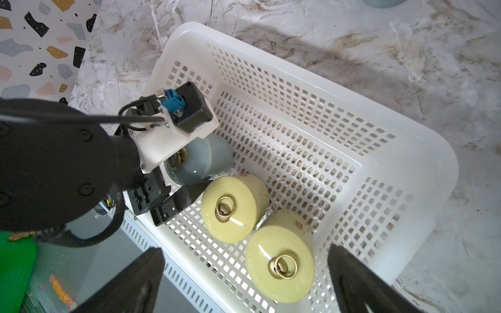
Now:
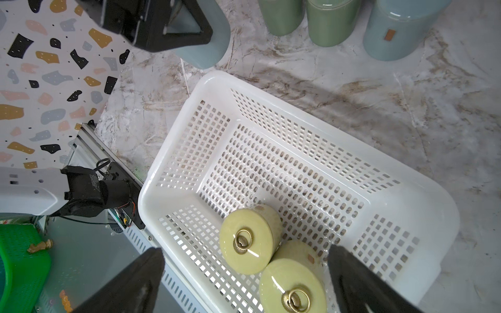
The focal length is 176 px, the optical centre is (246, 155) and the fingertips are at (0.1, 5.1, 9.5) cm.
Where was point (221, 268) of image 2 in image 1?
[207, 241]
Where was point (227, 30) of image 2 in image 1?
out of view
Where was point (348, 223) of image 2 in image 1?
[338, 189]
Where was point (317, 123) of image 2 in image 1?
[305, 75]
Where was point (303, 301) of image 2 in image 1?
[290, 266]
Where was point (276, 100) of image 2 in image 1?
[258, 51]
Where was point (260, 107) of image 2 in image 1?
[242, 64]
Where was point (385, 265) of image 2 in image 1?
[376, 226]
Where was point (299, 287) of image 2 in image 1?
[285, 252]
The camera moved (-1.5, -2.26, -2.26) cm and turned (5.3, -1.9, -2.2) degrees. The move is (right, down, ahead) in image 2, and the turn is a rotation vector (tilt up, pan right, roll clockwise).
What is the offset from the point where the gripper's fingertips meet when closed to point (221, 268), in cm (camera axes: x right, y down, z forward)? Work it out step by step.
Match in image 1: (207, 241)
Lens distortion: small
Corrected for the turn = (207, 241) rotated by (-5.3, 1.9, 2.2) degrees = (208, 260)
Parallax in x = 208 − 221 = -13 px
Pixels from centre = 208 − 246 = -38 px
Depth = (focal length × move right − pixels from centre × move ahead) / parallax = (176 × (-1.5) − (-38) × (-2.26)) / (-13) = (-264 − 85.88) / (-13) = -349.88 / (-13) = 26.9 cm
Right of the camera ≈ -3.8 cm
Down from the camera ≈ 16.1 cm
From the fingertips = (right, down, depth) − fingertips = (-3.8, 16.1, 26.9) − (0.1, 5.1, 9.5) = (-3.9, 11.0, 17.4) cm
Would closing now pinch that exact spot? no
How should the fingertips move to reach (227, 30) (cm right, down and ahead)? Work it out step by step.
Match in image 1: out of view, so can't triangulate
Depth by eye ≈ 23.3 cm
Right of the camera ≈ -2.5 cm
Down from the camera ≈ -15.4 cm
From the fingertips = (right, down, depth) − fingertips = (-2.5, -15.4, 23.3) − (0.1, 5.1, 9.5) = (-2.6, -20.5, 13.8) cm
Would closing now pinch that exact spot? no
